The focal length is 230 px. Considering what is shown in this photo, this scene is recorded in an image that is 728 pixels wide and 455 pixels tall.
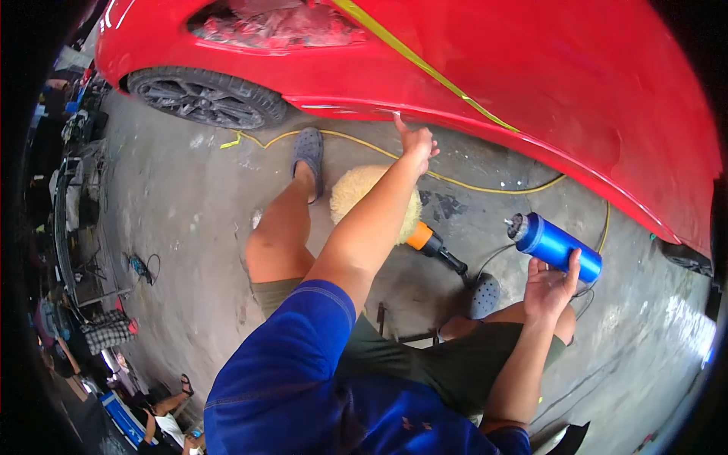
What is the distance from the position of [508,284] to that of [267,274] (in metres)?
0.780

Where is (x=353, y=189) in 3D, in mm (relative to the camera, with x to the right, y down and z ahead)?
(-47, -107, 580)

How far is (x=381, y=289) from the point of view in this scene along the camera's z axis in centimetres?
81.7

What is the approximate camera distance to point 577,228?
64.9cm

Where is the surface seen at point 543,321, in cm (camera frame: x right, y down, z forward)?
(27.4, 14.4, 28.0)

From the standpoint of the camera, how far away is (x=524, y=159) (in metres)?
0.680

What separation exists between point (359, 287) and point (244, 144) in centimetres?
93.0

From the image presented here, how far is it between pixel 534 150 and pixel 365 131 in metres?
0.601

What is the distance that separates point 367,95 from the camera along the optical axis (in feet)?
1.654

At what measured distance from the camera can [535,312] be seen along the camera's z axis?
30.1cm

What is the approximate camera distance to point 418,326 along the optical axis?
825mm

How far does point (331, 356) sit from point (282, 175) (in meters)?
0.824

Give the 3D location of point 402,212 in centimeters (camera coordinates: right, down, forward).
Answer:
(5.3, -3.4, 41.1)

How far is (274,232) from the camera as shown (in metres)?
0.416

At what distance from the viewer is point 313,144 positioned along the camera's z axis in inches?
30.54

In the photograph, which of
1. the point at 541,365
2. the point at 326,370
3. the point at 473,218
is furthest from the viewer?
the point at 473,218

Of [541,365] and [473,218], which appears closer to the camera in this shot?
[541,365]

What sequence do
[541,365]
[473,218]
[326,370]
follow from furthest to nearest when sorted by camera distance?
[473,218]
[541,365]
[326,370]

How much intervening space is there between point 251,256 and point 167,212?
3.836 ft

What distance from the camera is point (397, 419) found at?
0.215m

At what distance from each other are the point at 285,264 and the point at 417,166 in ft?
1.004

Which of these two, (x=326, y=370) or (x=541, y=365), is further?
(x=541, y=365)
